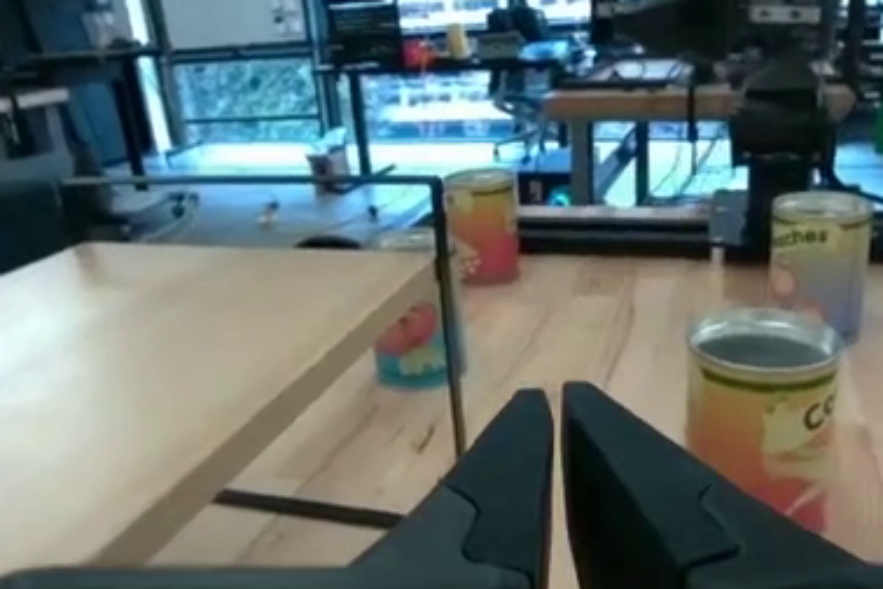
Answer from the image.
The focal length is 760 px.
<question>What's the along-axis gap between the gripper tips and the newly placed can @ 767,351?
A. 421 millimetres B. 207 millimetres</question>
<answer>B</answer>
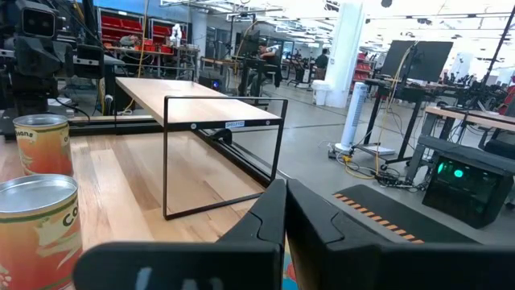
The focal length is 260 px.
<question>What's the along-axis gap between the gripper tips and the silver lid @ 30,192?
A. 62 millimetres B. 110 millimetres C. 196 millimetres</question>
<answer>B</answer>
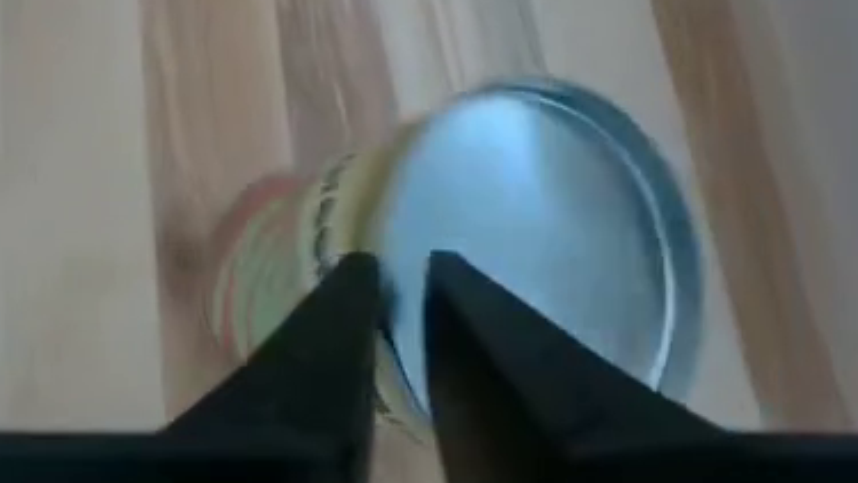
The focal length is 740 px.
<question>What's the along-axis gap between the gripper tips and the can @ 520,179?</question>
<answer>20 millimetres.</answer>
